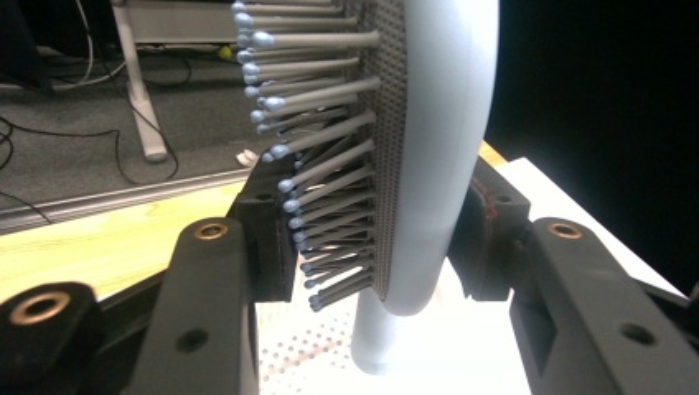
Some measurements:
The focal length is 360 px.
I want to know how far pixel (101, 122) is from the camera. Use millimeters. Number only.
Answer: 1306
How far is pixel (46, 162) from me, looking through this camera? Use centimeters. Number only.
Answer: 114
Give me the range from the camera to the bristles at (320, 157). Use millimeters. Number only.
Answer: 88
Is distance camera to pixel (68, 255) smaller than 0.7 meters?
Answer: yes
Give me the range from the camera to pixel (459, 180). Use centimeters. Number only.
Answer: 8
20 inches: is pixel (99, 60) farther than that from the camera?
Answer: yes
